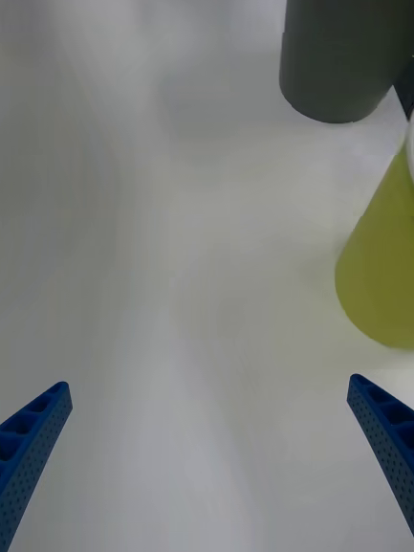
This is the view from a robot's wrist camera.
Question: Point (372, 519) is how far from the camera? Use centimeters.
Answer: That's 38.5 centimetres.

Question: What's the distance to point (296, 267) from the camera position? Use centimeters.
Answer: I'd estimate 47.7 centimetres.

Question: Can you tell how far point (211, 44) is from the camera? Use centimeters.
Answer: I'd estimate 61.7 centimetres.

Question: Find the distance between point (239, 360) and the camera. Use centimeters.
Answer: Close to 43.3 centimetres.

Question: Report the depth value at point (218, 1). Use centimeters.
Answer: It's 65.7 centimetres away.

